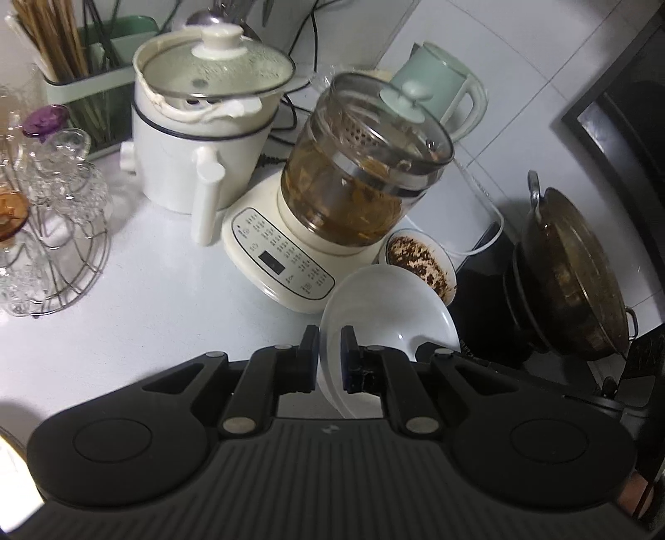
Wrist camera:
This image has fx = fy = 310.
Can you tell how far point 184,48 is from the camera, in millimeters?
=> 238 millimeters.
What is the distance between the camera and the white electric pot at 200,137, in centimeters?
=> 25.5 centimeters.
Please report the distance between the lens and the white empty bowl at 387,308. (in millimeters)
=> 199 millimeters.
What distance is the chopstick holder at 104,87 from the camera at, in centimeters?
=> 24.9 centimeters.
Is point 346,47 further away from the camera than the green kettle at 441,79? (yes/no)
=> Yes.
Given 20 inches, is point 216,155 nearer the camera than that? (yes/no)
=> Yes.
